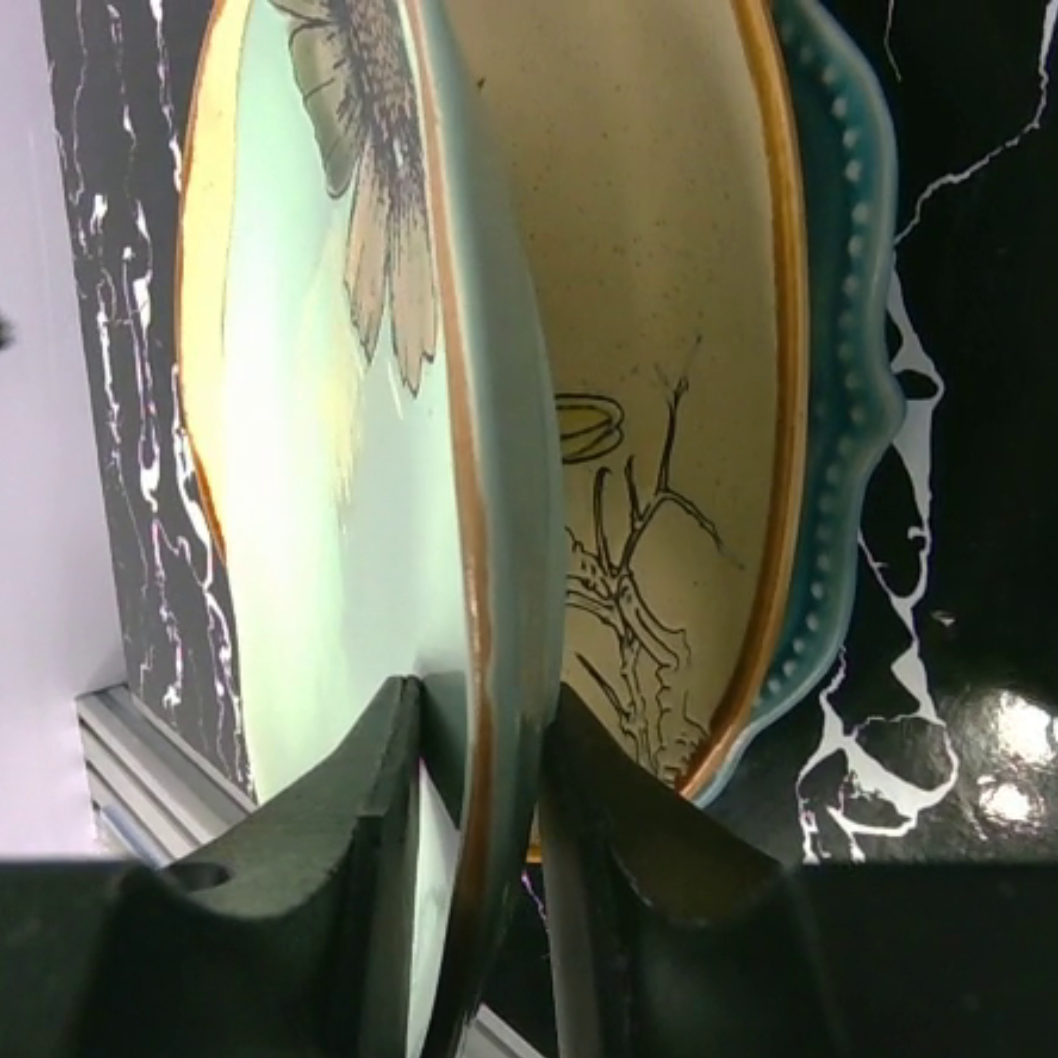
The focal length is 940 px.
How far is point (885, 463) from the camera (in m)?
0.152
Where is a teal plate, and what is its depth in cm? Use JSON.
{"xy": [847, 137], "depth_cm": 11.8}
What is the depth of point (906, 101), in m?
0.137
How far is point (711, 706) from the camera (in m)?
0.145
